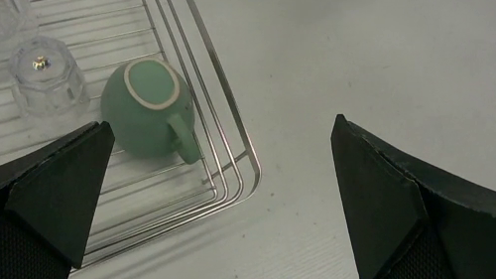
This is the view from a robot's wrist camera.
> To centre the mint-green mug in the shot, which way should the camera pan, left or right?
left
> Is the mint-green mug most distant from the left or right edge of the photo?
right
